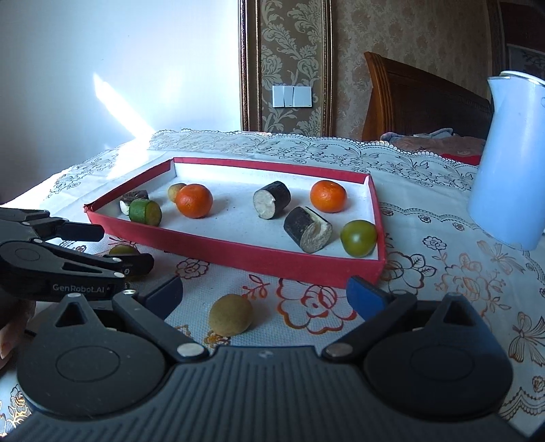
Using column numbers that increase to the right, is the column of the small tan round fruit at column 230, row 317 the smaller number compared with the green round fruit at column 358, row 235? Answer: yes
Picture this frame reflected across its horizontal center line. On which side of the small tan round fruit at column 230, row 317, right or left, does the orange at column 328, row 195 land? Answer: right
